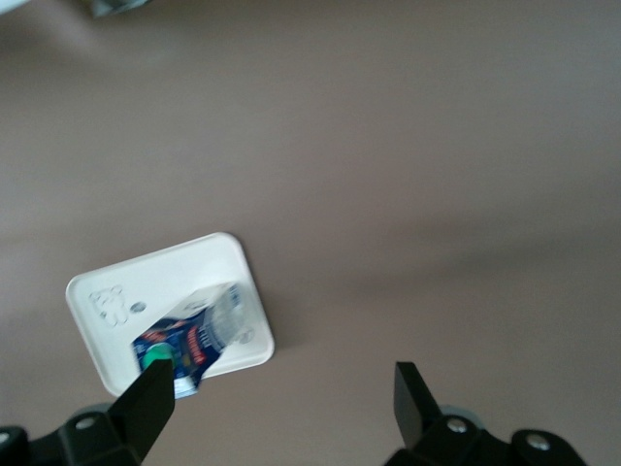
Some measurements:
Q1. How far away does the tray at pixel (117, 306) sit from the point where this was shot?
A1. 0.617 m

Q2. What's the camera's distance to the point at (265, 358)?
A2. 0.603 m

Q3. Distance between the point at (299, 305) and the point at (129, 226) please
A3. 0.295 m

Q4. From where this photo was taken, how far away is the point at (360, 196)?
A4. 0.544 m

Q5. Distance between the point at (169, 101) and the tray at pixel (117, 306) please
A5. 0.340 m

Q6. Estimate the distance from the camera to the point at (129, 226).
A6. 0.589 m

